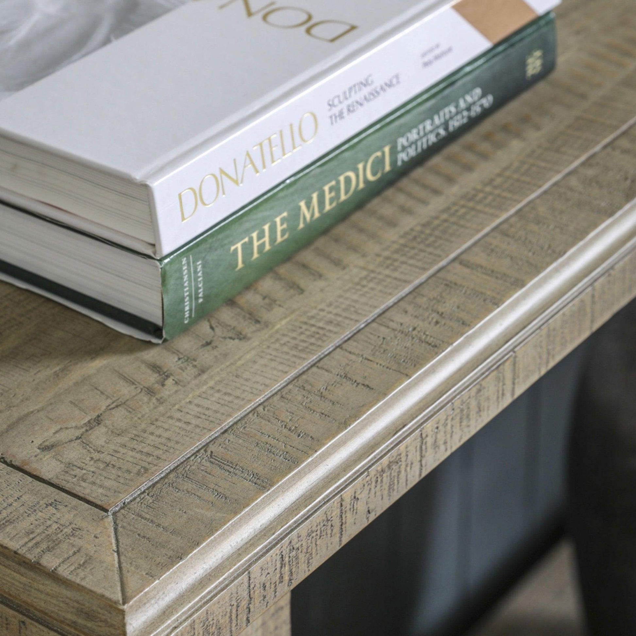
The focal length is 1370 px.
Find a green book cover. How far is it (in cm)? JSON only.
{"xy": [348, 179], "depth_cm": 64.8}
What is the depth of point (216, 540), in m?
0.512
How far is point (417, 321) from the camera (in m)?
0.602
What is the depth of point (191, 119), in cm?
57.9
